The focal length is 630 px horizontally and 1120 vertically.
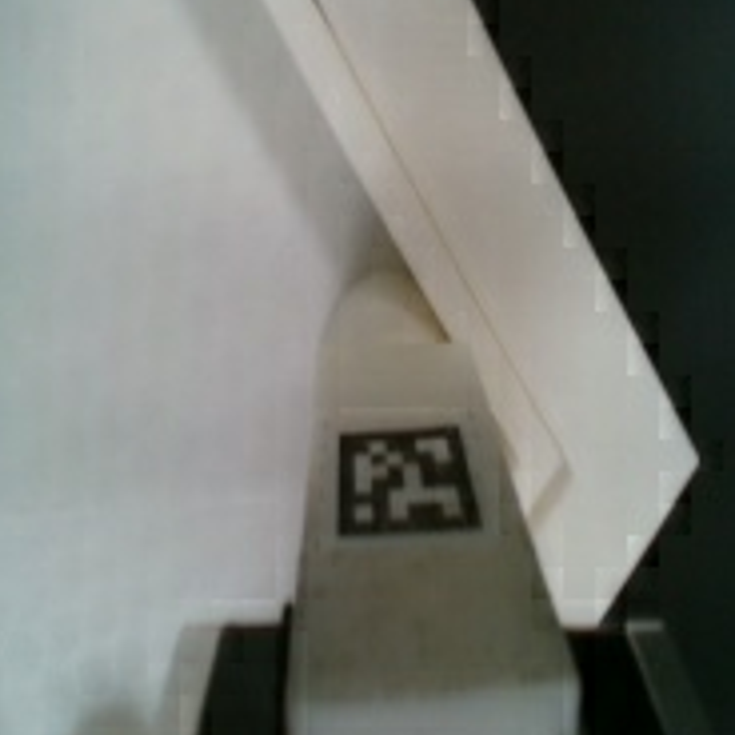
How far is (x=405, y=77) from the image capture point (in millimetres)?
118

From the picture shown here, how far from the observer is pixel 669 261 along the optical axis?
0.157 meters

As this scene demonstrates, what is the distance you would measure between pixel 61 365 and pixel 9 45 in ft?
0.137

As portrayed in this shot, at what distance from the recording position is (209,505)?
0.529 feet

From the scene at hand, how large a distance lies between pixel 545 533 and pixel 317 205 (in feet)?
0.219

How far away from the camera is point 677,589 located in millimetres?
175

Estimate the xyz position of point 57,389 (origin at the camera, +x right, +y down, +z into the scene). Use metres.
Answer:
(-0.074, 0.003, 0.153)

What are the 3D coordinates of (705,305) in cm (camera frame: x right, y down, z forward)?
(8.6, -0.9, 16.0)

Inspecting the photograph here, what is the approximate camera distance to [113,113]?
0.142 metres

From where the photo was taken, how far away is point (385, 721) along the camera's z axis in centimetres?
6.3

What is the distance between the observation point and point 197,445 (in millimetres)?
158

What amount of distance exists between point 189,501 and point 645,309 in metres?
0.118

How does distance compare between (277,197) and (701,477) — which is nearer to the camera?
(277,197)

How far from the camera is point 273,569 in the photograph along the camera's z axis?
166 mm

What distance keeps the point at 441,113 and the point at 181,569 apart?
95 mm

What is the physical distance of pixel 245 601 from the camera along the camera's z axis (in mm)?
167

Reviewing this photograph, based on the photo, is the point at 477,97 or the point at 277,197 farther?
the point at 277,197

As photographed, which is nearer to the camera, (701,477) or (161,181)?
(161,181)

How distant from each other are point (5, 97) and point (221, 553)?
77 mm

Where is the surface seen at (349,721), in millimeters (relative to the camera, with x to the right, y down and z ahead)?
(-2, 20, 63)

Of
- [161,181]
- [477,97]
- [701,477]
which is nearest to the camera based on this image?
[477,97]

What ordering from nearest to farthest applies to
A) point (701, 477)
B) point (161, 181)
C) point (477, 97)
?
point (477, 97) < point (161, 181) < point (701, 477)

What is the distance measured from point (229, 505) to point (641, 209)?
11.1 centimetres
